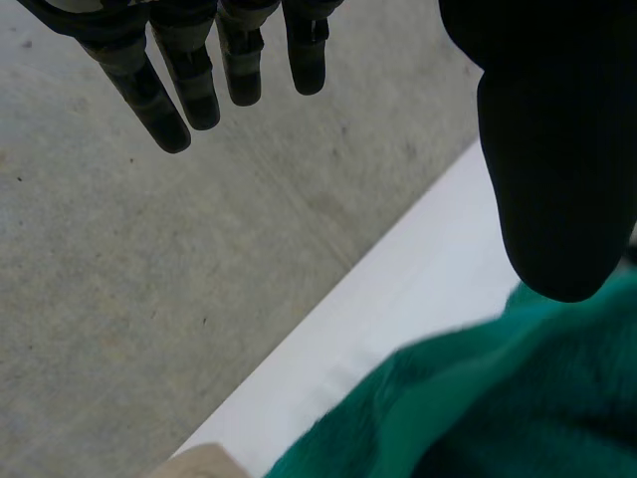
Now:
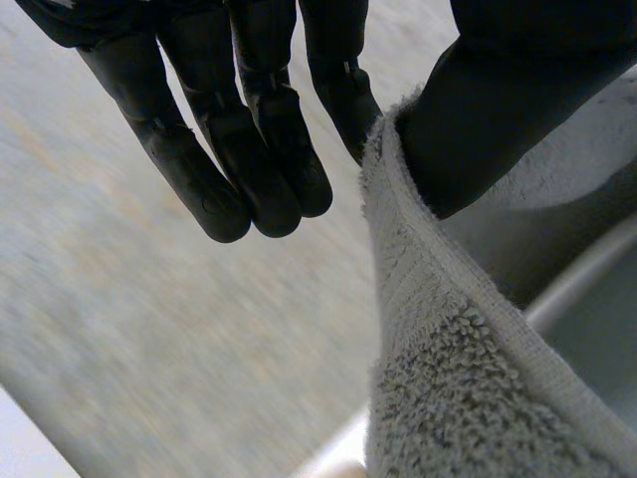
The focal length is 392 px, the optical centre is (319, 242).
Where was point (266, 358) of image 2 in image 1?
[123, 340]
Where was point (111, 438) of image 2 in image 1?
out of view
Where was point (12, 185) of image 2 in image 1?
out of view
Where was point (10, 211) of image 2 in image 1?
out of view
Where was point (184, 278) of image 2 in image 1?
[11, 253]
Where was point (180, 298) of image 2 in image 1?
[7, 277]
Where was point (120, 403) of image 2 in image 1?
out of view
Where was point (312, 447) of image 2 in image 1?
[179, 429]
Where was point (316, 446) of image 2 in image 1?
[184, 428]
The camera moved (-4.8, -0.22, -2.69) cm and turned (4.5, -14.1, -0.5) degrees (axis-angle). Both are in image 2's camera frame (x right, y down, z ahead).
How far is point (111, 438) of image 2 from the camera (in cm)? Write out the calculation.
Match in image 1: out of view, so can't triangulate
Depth: about 51.8 cm
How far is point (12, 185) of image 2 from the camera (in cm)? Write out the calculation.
Match in image 1: out of view, so can't triangulate
Depth: about 52.8 cm
